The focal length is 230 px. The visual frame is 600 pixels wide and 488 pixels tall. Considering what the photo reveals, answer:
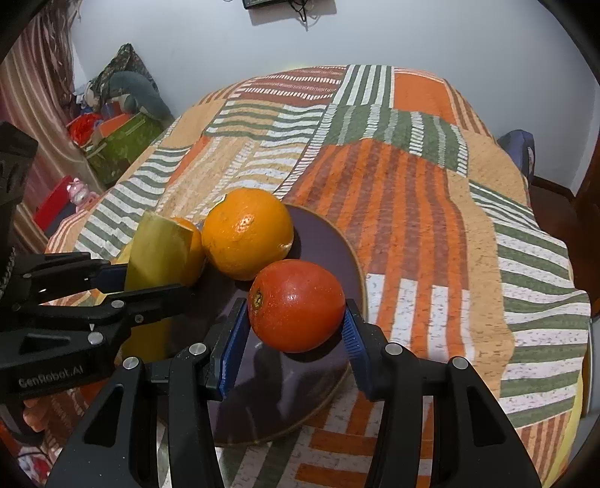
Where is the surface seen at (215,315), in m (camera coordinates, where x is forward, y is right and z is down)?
(0.161, -0.058, 0.049)

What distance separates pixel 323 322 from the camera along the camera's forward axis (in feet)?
0.303

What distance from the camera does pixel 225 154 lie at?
307 mm

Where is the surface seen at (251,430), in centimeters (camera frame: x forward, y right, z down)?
(9.5, -2.2, 9.7)

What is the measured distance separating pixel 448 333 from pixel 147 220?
19.7 centimetres

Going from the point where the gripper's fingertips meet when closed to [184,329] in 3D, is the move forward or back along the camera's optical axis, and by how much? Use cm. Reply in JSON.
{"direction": "forward", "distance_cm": 2.9}

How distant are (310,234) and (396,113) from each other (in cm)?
26.3

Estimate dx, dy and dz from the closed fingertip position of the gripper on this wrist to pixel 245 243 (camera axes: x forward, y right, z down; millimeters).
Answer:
(11, -31, -40)

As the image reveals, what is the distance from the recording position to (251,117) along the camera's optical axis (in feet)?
1.110

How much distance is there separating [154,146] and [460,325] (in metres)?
0.534

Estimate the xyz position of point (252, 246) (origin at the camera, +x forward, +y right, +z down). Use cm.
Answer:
(14.1, -2.5, -0.2)

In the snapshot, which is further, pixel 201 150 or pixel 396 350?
pixel 201 150

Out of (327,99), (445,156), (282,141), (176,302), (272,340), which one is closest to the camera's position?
(272,340)

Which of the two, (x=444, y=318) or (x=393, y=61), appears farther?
(x=393, y=61)

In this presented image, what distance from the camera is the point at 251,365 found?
0.130 meters

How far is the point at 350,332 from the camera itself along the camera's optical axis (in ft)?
0.314

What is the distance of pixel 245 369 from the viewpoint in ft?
0.425

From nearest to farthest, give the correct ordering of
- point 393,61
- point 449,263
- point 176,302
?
point 176,302 → point 449,263 → point 393,61

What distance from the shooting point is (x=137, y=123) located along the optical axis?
1.061 meters

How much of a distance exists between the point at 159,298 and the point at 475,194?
324 millimetres

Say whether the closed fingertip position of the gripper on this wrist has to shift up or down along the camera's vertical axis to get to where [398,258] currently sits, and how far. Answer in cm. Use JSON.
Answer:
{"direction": "up", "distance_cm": 3.0}

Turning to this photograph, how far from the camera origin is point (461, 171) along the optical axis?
0.226m

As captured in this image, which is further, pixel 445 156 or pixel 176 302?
pixel 445 156

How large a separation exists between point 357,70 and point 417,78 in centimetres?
13.3

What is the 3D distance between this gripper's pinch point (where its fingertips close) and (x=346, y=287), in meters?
0.034

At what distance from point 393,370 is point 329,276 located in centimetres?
5.1

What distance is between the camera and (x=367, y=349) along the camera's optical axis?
0.076m
